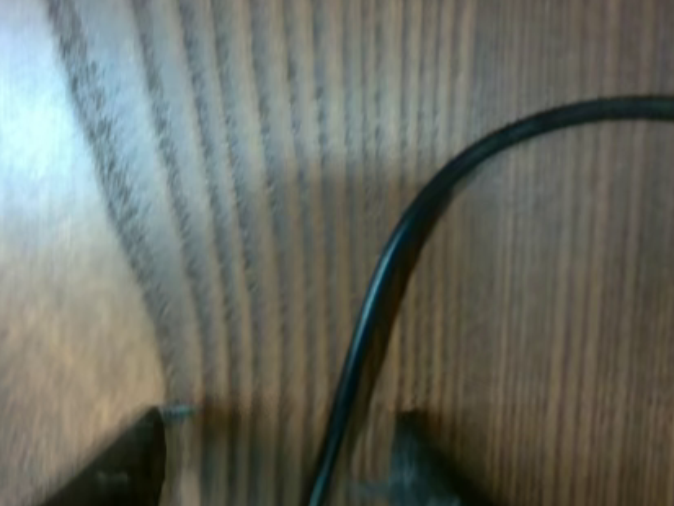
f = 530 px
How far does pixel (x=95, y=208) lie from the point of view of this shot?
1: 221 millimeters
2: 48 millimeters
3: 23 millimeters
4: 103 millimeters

4

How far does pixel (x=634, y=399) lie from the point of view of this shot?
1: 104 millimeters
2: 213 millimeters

1

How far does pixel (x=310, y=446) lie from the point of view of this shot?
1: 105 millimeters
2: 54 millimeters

1

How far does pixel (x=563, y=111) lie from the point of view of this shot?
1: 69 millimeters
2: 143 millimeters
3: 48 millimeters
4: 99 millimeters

4

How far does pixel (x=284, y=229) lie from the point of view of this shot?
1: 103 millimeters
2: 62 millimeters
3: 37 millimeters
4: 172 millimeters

1

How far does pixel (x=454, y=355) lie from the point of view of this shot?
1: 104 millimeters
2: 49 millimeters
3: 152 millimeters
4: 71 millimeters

1

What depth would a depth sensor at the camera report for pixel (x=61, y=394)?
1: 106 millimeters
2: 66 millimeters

1

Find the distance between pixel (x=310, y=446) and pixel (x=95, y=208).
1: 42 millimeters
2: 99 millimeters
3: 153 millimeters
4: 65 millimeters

4

